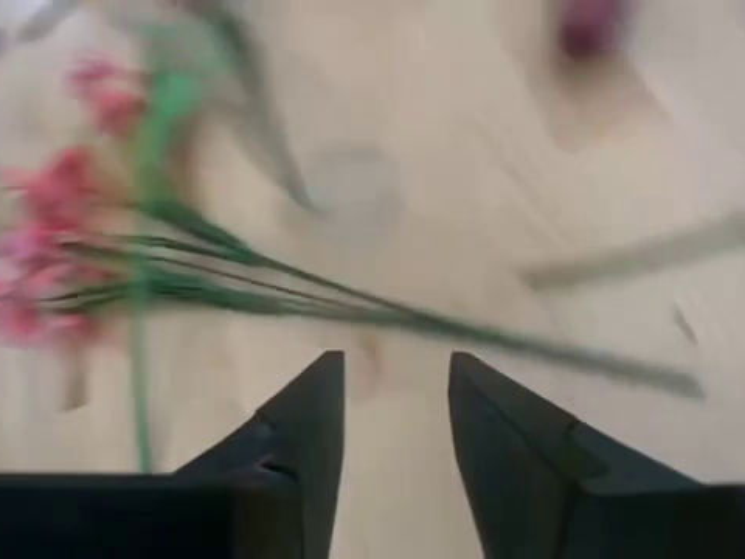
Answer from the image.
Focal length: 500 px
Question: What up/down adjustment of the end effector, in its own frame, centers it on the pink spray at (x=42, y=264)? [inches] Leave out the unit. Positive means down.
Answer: 1.5

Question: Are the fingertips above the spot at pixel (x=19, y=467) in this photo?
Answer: yep

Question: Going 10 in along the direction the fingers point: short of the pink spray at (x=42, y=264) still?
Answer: nope

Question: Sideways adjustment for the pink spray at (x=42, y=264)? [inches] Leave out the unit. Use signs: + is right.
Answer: -7.8

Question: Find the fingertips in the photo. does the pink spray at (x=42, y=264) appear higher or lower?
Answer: higher

